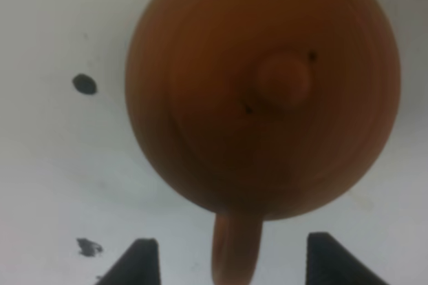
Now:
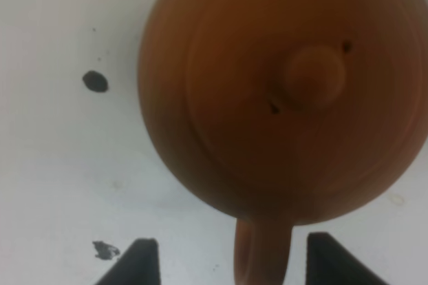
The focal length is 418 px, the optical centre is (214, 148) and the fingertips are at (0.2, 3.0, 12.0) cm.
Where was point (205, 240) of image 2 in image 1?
[187, 238]
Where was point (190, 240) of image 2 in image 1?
[173, 238]
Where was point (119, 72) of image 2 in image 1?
[108, 76]
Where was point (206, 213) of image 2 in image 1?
[189, 211]
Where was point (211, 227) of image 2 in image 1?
[193, 225]
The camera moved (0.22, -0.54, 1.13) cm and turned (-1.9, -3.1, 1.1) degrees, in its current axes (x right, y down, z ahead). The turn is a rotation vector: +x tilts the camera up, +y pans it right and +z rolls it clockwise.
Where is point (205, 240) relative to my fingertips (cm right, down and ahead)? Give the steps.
Same point in image 1: (187, 238)
Lens distortion: small
Corrected for the turn = (187, 238) rotated by (1.9, 3.1, -1.1) degrees = (211, 224)
Shift in y = 224 - 240 = -16 px
Pixels from centre = 224 - 148 = 76 px
Depth = (focal length × move down - pixels from centre × move ahead) / shift = (418 × (-0.54) - 76 × 1.13) / (-16) = (-225.72 - 85.88) / (-16) = -311.6 / (-16) = 19.5 cm
Right of the camera = (x - centre x) × depth / focal length = (205 - 214) × 19.5 / 418 = -0.4 cm
Down from the camera = (y - centre y) × depth / focal length = (240 - 148) × 19.5 / 418 = 4.3 cm
From the fingertips = (right, down, depth) - fingertips = (-0.4, 4.3, 19.5) - (0.2, 3.0, 12.0) = (-0.6, 1.3, 7.5) cm
If I closed now, would that point be between the fingertips? no
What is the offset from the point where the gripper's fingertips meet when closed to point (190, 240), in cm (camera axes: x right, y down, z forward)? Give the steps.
Same point in image 1: (173, 238)
Lens distortion: small
Corrected for the turn = (173, 238) rotated by (1.9, 3.1, -1.1) degrees = (198, 224)
Shift in y = 224 - 240 = -16 px
Pixels from centre = 224 - 148 = 76 px
Depth = (focal length × move down - pixels from centre × move ahead) / shift = (418 × (-0.54) - 76 × 1.13) / (-16) = (-225.72 - 85.88) / (-16) = -311.6 / (-16) = 19.5 cm
Right of the camera = (x - centre x) × depth / focal length = (190 - 214) × 19.5 / 418 = -1.1 cm
Down from the camera = (y - centre y) × depth / focal length = (240 - 148) × 19.5 / 418 = 4.3 cm
From the fingertips = (right, down, depth) - fingertips = (-1.1, 4.3, 19.5) - (0.2, 3.0, 12.0) = (-1.3, 1.3, 7.5) cm
If I closed now, would that point be between the fingertips? no
